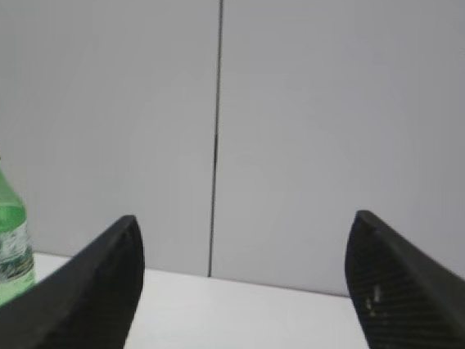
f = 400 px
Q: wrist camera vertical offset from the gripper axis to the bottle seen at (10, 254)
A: I'd say 7.0 inches down.
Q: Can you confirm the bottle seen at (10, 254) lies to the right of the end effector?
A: No
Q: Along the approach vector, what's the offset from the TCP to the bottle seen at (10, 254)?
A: About 9.4 inches, forward only.
